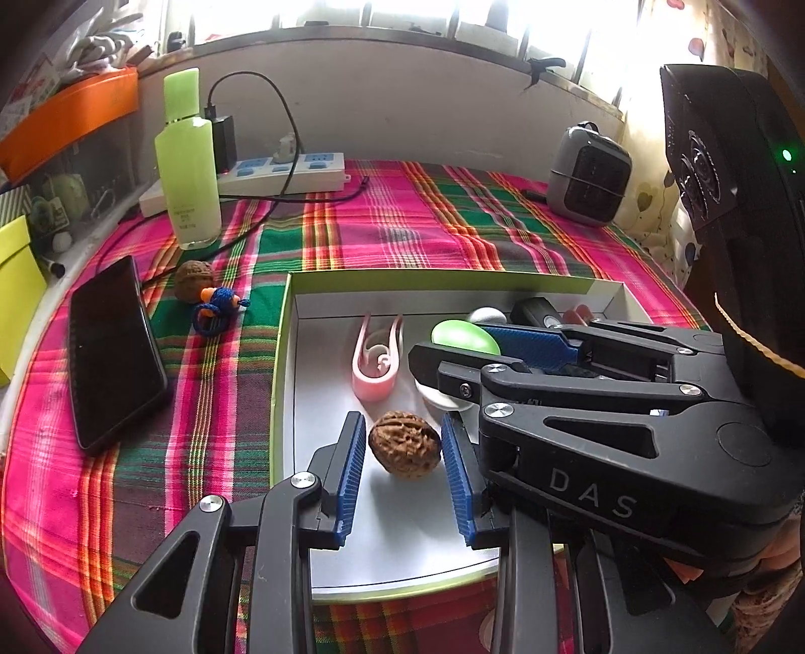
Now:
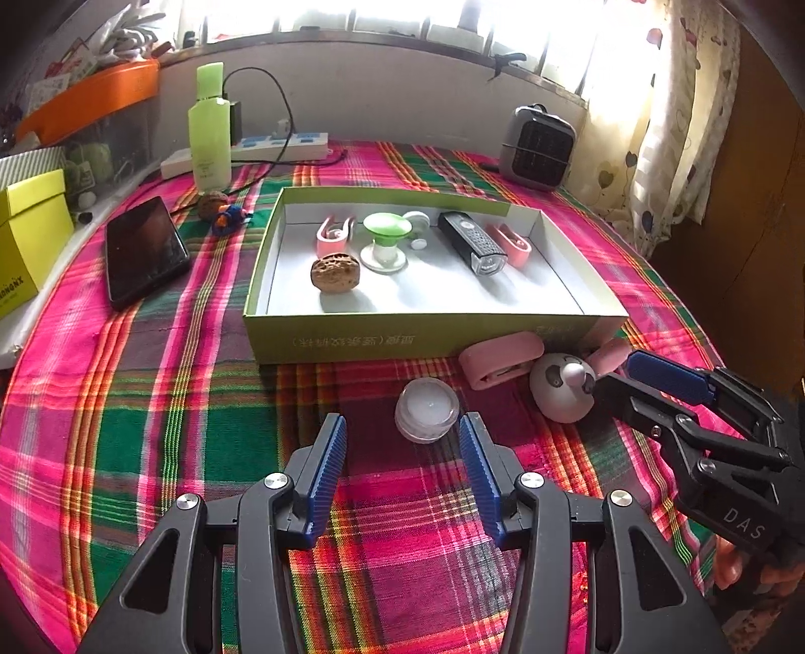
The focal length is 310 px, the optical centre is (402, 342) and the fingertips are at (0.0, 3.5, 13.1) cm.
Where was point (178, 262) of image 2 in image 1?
[155, 393]
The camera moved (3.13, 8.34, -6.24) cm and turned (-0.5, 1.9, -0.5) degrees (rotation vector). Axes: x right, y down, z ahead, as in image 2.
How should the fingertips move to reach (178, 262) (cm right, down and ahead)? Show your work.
Match in image 1: (155, 393)
Lens distortion: too large to triangulate
Depth ≈ 18.0 cm
Right of the camera ≈ -16.5 cm
Down from the camera ≈ -5.9 cm
From the fingertips = (right, down, depth) − fingertips = (-16.5, -5.9, 18.0) − (0.0, 3.5, 13.1) = (-16.5, -9.4, 4.9) cm
Between the fingers? no
